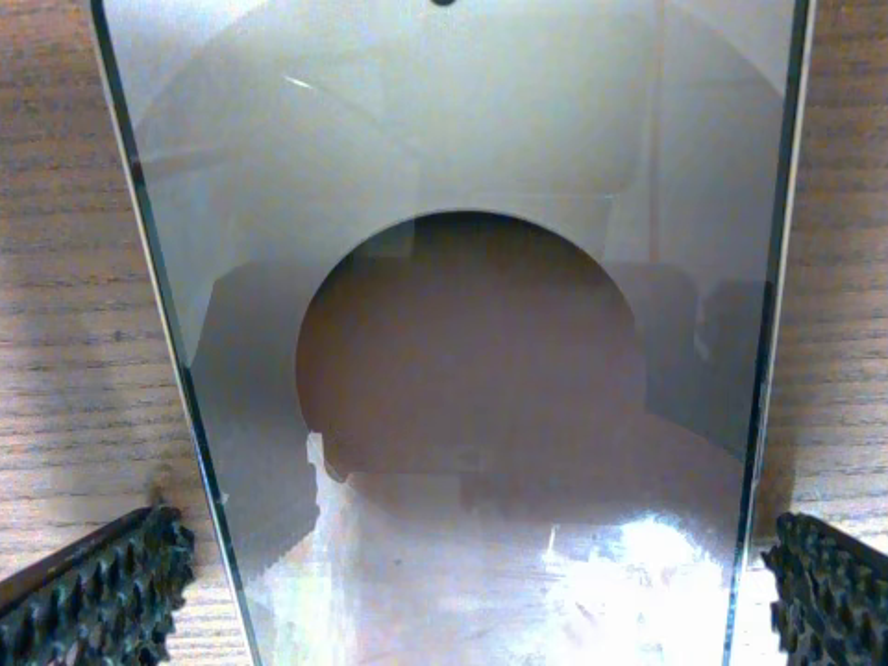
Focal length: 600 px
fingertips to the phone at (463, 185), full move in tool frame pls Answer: Left by 0.1 in, up by 2.2 in and forward by 0.3 in.
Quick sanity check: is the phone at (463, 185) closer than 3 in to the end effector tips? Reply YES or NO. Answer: YES.
